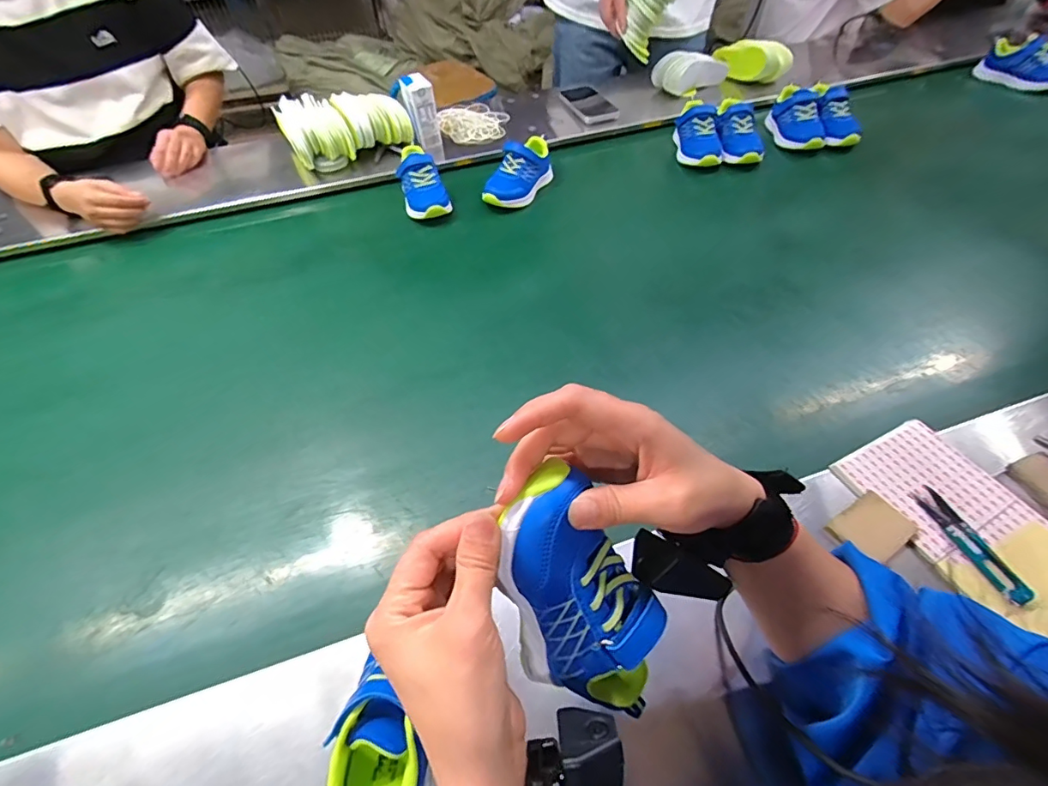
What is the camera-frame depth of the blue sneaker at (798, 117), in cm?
97.1
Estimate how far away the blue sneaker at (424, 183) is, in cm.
84.9
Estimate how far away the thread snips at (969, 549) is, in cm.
42.8
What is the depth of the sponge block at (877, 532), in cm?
44.6
